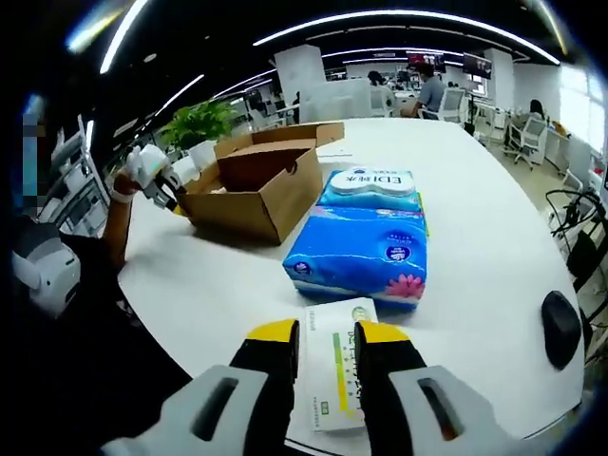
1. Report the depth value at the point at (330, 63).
It's 395.9 centimeters away.
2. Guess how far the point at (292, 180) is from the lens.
29.1 centimeters, roughly.
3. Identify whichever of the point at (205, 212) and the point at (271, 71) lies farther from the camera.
The point at (271, 71) lies farther out.
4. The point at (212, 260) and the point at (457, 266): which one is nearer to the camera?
Should be the point at (457, 266).
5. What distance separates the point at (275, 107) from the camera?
Its depth is about 464.5 centimeters.
